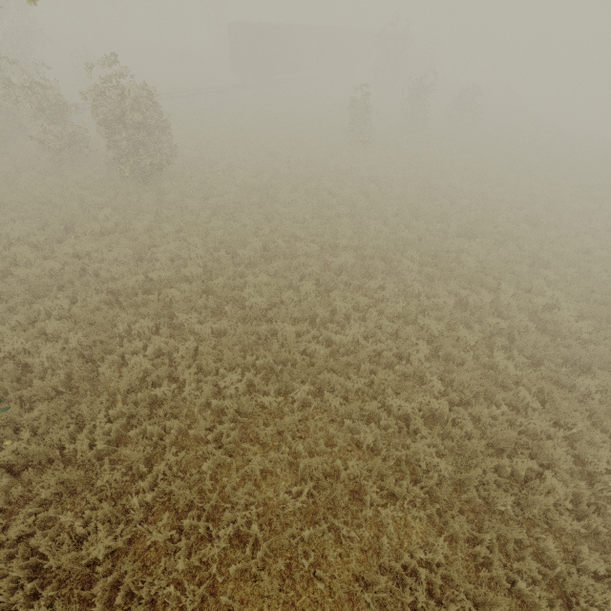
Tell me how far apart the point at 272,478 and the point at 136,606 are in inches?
100.0

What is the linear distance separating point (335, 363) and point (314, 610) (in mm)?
4524

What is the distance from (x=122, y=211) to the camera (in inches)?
484

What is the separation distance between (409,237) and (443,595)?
10.3 m

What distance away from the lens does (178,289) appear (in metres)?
9.23

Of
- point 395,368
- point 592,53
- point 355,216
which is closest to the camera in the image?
point 395,368

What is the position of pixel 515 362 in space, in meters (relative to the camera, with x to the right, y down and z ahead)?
(5.50, 1.49, 8.02)

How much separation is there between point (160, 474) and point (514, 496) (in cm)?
640

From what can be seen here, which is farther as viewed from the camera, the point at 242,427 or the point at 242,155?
the point at 242,155

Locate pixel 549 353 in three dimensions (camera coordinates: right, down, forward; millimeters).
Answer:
(6543, 1293, 8195)

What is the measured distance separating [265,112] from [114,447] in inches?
1083

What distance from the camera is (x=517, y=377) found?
25.5 ft

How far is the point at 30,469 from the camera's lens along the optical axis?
18.3 ft

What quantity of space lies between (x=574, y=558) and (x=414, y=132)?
87.4 ft

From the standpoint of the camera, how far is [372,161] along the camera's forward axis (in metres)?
18.1

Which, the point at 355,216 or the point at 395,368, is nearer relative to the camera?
the point at 395,368

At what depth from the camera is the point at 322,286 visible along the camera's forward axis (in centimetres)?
963

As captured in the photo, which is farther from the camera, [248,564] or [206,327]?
[206,327]

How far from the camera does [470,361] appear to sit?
7805mm

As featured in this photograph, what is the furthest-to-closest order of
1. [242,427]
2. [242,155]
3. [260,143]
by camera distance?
1. [260,143]
2. [242,155]
3. [242,427]

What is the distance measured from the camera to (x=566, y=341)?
28.8 feet
